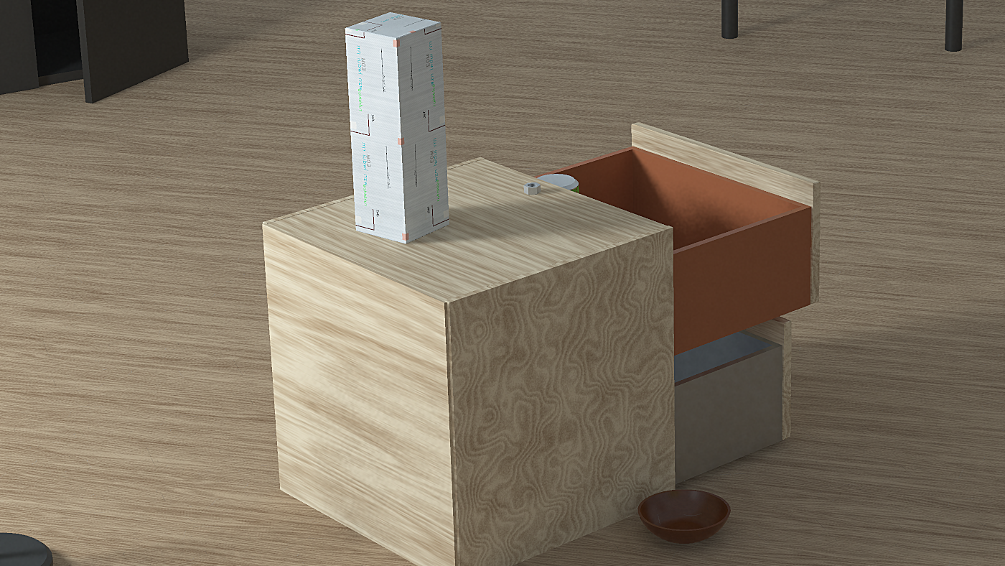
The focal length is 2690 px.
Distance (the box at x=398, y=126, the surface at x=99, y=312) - 2.9 feet
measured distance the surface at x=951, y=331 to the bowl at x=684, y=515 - 2.0 feet
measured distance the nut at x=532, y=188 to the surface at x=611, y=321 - 0.7 feet
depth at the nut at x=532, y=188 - 9.6 feet
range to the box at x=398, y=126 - 9.1 feet
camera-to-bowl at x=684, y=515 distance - 9.5 feet
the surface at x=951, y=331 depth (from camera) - 11.0 feet
